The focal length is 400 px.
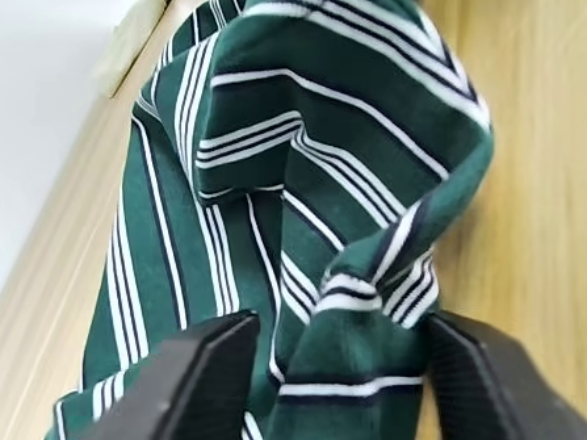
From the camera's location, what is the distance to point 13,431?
0.32m

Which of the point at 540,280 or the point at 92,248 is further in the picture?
the point at 92,248

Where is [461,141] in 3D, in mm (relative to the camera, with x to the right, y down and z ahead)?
(42, -20, 99)

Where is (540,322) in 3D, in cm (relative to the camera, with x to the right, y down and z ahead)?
(5.7, 2.4, 8.5)

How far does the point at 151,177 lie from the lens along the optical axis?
0.683 feet

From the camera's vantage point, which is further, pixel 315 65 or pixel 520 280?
pixel 315 65

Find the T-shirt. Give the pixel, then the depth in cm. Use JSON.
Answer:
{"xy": [343, 329], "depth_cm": 8.2}

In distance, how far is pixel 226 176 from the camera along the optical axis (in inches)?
6.02

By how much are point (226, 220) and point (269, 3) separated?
0.267ft

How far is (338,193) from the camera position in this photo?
11.9cm

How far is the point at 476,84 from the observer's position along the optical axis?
135mm

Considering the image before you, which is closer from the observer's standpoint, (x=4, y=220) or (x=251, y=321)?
(x=251, y=321)

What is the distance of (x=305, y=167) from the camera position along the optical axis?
12.9 cm

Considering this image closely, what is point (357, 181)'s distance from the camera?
0.12 metres

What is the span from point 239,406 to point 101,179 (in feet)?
1.59

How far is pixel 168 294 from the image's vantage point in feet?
0.58

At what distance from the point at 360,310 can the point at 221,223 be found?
0.10 meters
